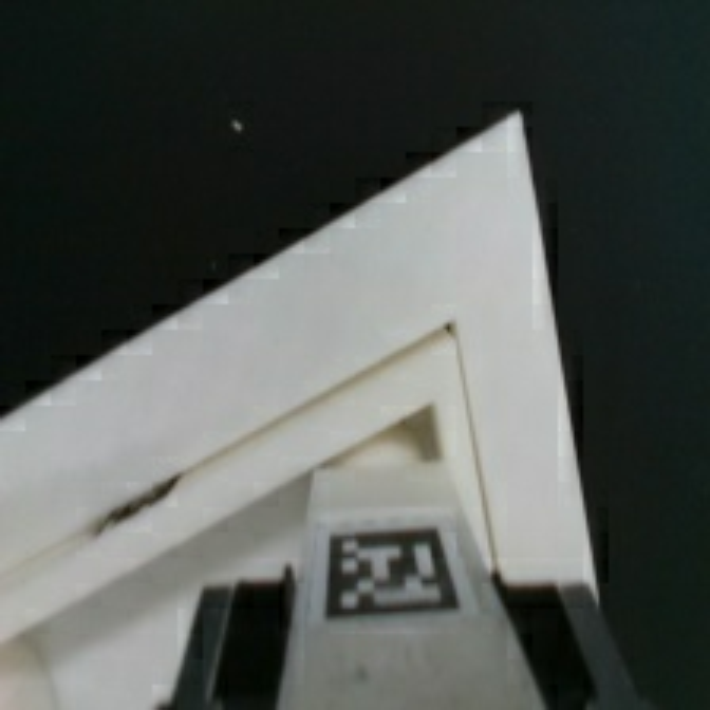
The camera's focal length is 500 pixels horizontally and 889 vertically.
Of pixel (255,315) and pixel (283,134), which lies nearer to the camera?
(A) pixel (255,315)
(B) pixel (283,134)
(A)

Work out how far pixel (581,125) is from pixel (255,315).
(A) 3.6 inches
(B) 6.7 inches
(A)

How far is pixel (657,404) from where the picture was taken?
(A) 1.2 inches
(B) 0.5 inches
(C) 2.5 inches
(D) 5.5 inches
(D)

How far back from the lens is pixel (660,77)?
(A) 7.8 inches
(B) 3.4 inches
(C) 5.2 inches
(C)

